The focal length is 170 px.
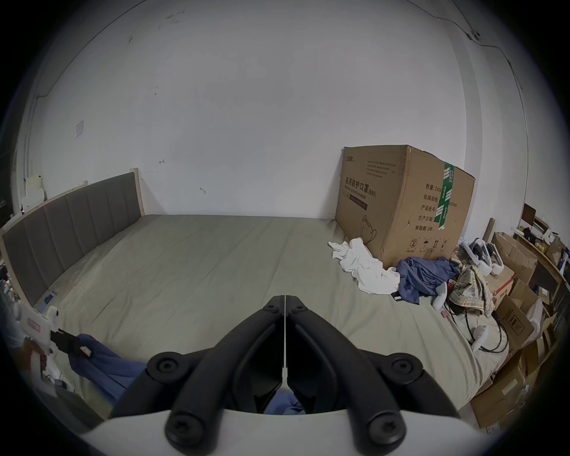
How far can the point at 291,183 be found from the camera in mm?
1068

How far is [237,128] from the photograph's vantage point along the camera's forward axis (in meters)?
0.906

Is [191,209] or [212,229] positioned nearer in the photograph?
[212,229]

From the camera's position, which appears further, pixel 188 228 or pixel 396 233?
pixel 188 228

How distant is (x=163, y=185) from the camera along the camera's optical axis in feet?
3.327

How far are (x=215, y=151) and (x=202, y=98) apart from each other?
0.397 meters

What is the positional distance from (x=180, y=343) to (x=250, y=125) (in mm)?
1096

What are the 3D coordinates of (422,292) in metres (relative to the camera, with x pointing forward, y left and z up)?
(0.473, -0.526, -0.244)

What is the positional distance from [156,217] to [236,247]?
0.794 metres

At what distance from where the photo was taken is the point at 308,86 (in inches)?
31.62

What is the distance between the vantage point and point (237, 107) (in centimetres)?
84.8

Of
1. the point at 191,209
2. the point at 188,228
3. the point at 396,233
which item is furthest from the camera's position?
the point at 191,209

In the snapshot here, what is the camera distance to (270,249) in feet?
2.390

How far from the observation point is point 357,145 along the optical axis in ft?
3.171

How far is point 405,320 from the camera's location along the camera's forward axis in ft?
1.232

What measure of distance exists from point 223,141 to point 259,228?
23.70 inches

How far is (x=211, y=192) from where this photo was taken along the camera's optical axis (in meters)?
1.065

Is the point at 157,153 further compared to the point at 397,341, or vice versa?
the point at 157,153

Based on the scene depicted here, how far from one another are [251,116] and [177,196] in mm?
753

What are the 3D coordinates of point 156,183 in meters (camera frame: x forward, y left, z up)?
(1.001, 0.964, 0.341)

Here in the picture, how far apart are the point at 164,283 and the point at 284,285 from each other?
415 mm

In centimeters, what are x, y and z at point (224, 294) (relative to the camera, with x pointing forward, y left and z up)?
(46.5, 18.1, -20.0)

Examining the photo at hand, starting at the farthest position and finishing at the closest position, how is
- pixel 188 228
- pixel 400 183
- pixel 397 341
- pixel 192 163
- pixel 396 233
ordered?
pixel 192 163 > pixel 188 228 > pixel 396 233 > pixel 400 183 > pixel 397 341
